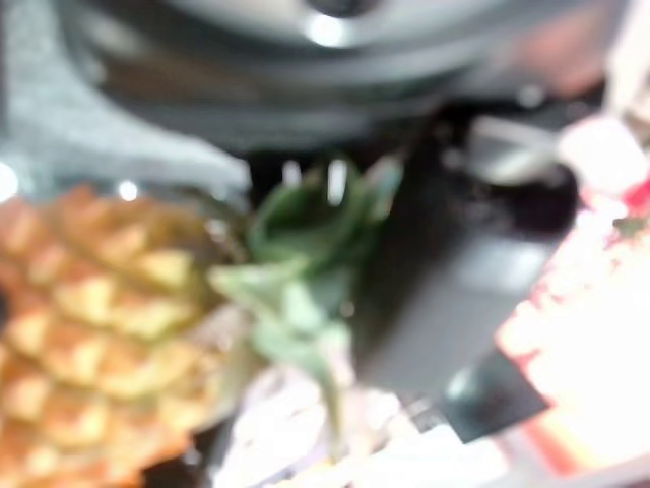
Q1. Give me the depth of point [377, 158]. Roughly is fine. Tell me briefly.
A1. Looks like 0.08 m.

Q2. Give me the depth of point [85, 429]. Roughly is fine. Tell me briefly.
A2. Looks like 0.09 m.

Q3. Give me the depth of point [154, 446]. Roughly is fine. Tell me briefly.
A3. Looks like 0.11 m.

